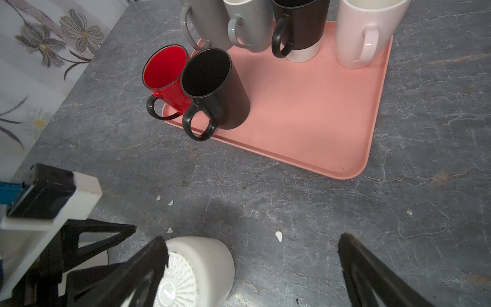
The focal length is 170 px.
Q: Give me the position of the handle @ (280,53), taking the gripper's closed fingertip point as the reference, in meters along the camera axes (x right, y down, z forward).
A: [0.044, -0.186, 0.173]
Q: Vector, fingertips to the red cup, camera axes x right, y down, z forward, meters.
A: [-0.163, -0.192, 0.229]
Q: In meters, how far is the mug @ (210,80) from the fingertips along x, y and z, given camera axes x right, y down, z forward? Positive values mean it lies in that axis's positive direction from the fingertips.
A: [-0.069, -0.157, 0.197]
